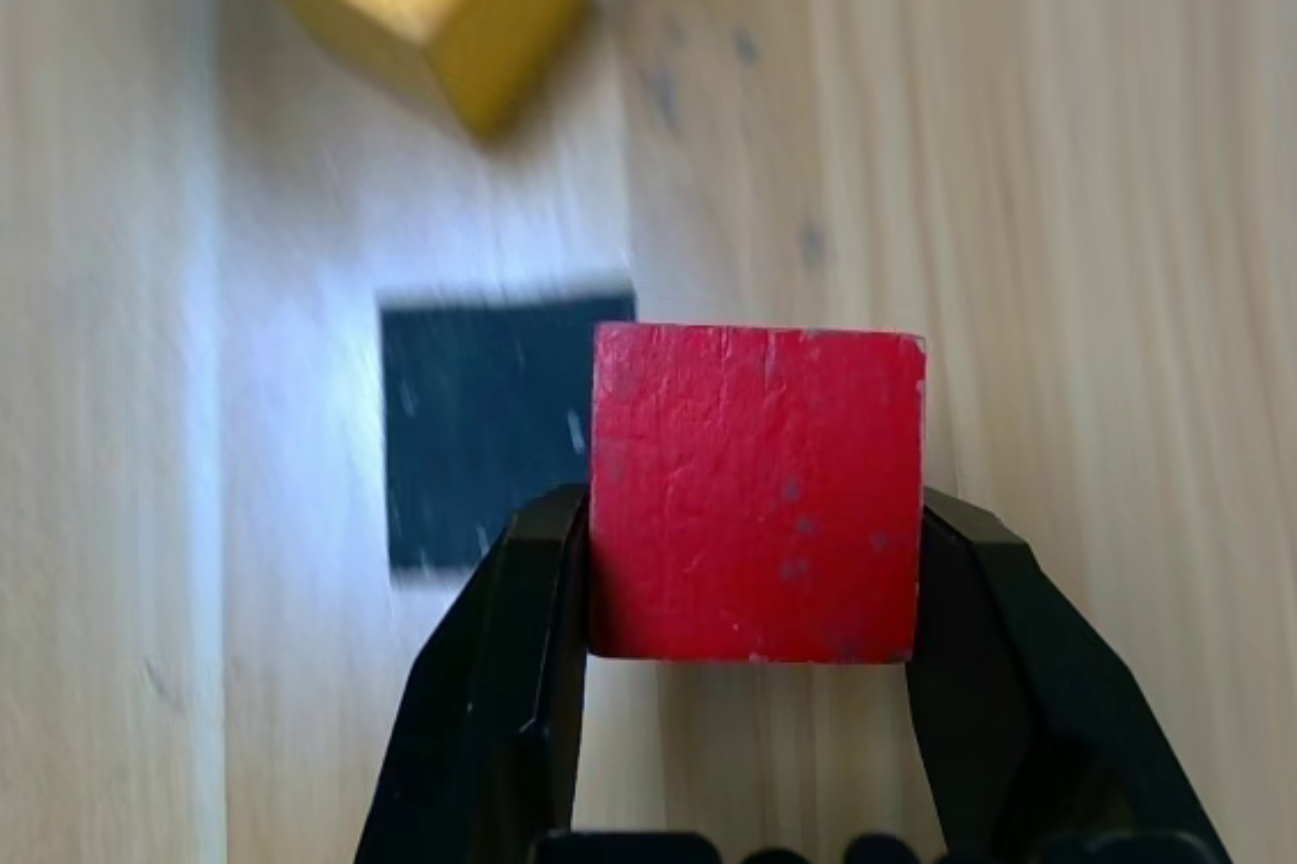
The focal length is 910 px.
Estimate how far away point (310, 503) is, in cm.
17.1
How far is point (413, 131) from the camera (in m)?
0.180
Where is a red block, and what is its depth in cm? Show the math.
Location: (757, 493)
Endpoints: (752, 660), (759, 328)
Span in the image = √((759 - 752)² + (660 - 328)²) = 332 px
Real span ≈ 4.2 cm
Depth = focal length · real span / span in the image = 910 · 4.2 / 332 = 11.5 cm
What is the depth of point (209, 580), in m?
0.169
